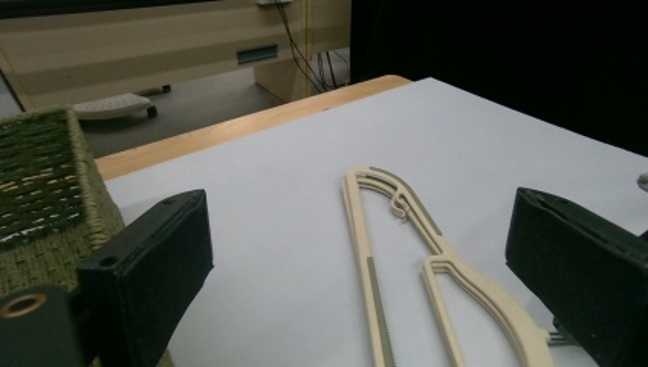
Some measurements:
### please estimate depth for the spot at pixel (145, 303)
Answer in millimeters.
~65 mm

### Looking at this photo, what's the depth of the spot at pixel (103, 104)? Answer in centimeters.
~164.7 cm

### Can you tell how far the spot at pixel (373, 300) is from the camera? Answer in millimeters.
~275 mm

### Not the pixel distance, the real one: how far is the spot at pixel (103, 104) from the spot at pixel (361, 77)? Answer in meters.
~1.291 m

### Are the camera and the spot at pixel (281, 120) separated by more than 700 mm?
no

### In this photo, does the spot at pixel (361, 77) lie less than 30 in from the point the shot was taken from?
no

